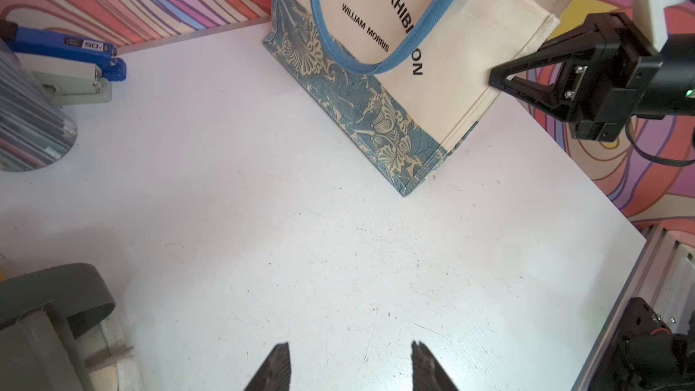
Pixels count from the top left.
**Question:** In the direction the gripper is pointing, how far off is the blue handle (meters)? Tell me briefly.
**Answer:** Roughly 0.257 m.

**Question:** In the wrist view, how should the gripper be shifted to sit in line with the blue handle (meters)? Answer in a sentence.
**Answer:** Correction is 0.069 m to the right and 0.102 m up.

